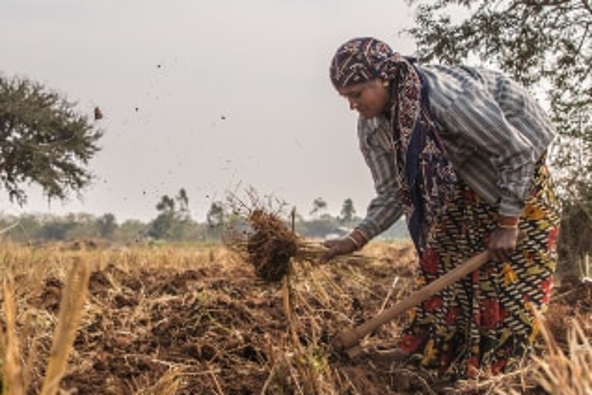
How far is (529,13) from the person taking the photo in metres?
19.3

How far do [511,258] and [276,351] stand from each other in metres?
1.26

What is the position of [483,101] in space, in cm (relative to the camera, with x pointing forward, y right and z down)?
(387, 82, -43)

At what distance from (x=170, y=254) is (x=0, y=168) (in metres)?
20.1

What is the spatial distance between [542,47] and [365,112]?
1620cm

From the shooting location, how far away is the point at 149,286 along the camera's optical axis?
581 cm

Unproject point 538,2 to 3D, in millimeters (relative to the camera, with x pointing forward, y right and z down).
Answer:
(19228, 5279, -4289)

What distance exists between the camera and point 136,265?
8.28 m

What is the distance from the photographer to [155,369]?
132 inches

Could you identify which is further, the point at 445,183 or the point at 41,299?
the point at 41,299

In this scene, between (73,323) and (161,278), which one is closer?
(73,323)

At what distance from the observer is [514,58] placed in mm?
19160

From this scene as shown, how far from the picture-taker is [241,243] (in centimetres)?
443

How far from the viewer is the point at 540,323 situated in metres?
1.71

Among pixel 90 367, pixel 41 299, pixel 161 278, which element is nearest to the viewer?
pixel 90 367

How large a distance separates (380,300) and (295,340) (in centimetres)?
274

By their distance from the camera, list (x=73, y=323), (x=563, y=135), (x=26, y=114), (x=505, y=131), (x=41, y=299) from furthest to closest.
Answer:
(x=26, y=114) > (x=563, y=135) > (x=41, y=299) > (x=505, y=131) > (x=73, y=323)

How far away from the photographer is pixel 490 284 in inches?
161

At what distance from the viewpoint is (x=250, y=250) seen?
428 cm

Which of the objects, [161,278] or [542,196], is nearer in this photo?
[542,196]

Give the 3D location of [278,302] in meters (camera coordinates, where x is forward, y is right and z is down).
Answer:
(5.13, -0.12, 0.64)

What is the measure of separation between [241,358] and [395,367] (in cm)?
88

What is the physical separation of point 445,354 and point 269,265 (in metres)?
0.97
